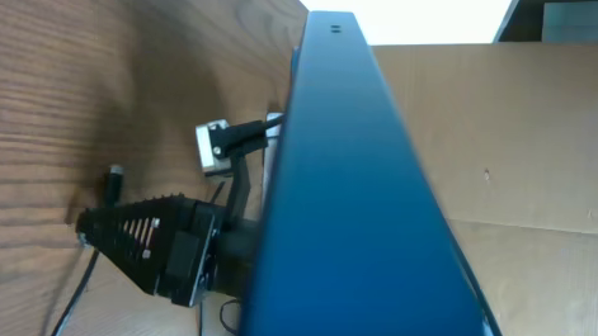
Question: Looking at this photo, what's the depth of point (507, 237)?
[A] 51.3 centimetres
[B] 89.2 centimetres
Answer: B

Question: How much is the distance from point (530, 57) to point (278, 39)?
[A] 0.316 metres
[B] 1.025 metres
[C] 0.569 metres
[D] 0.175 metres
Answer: C

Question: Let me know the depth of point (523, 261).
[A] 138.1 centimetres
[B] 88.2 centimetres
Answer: B

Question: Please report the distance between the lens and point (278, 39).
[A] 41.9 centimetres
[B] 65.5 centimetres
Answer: B

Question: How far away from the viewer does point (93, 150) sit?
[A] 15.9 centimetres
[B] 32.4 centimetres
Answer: B

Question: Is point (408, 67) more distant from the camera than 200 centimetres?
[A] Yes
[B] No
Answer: B

